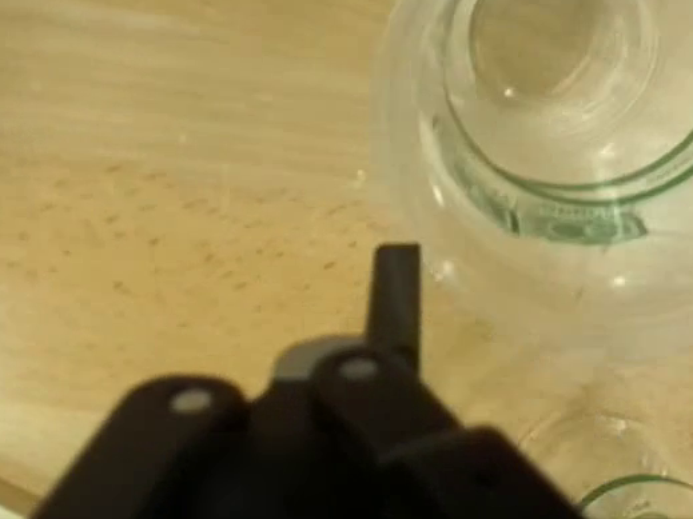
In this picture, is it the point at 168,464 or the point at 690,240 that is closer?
the point at 168,464

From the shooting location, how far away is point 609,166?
1.067ft

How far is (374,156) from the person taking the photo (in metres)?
0.313

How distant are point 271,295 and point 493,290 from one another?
0.076m

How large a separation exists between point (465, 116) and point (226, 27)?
0.259ft

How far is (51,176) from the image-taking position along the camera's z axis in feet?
1.001

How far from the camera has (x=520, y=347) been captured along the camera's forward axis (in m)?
0.349

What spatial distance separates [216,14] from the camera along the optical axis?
293 mm

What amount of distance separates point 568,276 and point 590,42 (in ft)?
0.270

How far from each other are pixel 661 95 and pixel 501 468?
0.255 meters

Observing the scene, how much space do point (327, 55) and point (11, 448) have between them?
168 millimetres

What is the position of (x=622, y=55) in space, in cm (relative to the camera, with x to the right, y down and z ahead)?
(9.0, -6.7, 31.2)

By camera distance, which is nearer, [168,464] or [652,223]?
[168,464]

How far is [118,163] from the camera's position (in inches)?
12.05

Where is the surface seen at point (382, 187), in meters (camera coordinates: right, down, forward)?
(0.012, -0.023, 0.318)

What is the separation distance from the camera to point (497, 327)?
1.130 feet

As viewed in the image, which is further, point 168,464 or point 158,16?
point 158,16

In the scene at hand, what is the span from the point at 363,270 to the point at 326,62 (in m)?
0.071

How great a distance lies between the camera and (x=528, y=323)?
1.132 feet

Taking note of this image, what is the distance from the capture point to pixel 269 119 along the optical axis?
306mm

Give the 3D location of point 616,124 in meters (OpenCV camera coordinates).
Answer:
(0.090, -0.045, 0.320)
